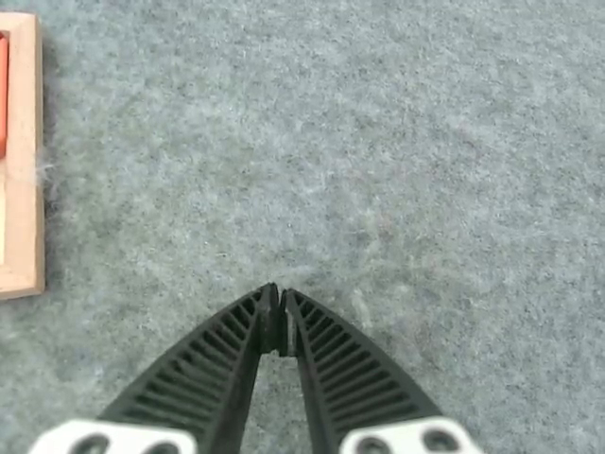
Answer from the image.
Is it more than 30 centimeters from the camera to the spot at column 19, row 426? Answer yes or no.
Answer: No
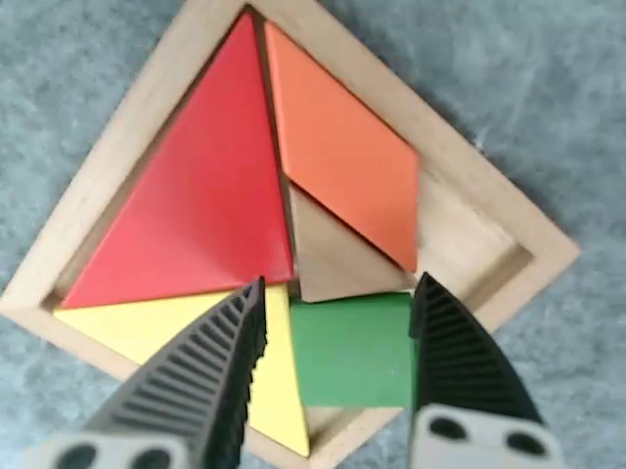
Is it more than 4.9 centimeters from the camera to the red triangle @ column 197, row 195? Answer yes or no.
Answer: Yes
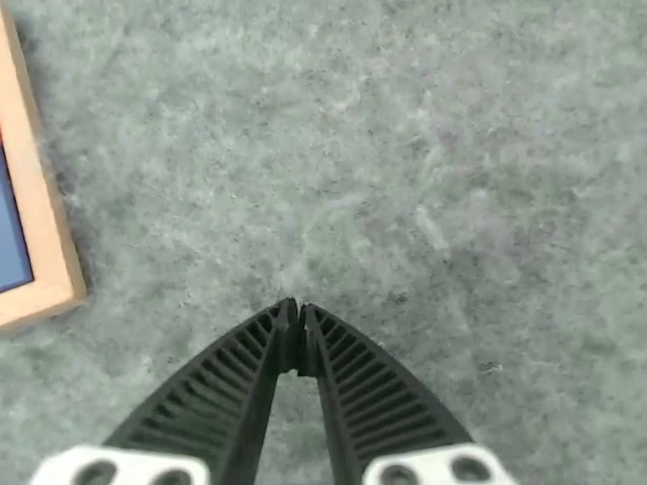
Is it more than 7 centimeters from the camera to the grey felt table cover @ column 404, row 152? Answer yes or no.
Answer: Yes
